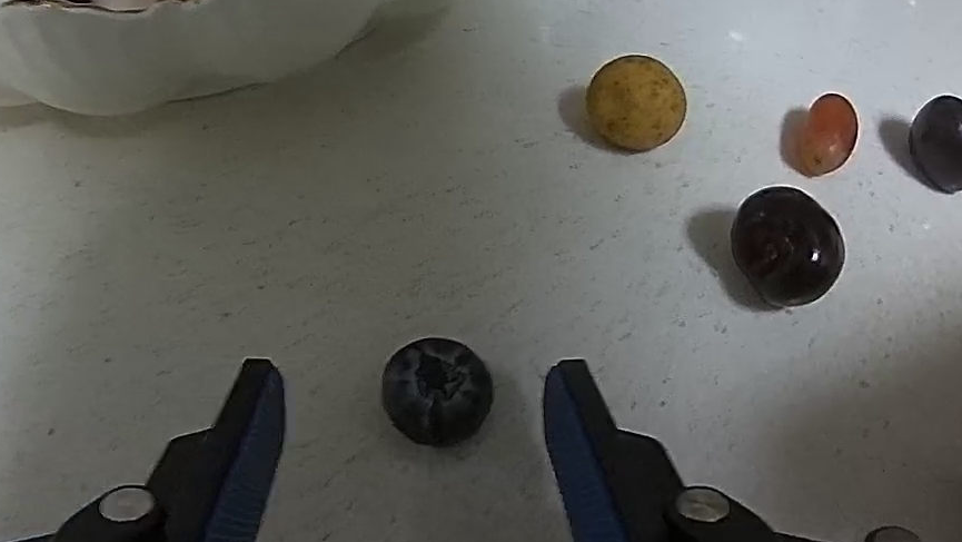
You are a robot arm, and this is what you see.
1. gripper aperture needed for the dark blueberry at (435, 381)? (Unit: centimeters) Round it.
2
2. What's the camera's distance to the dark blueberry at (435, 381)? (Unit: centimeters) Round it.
13
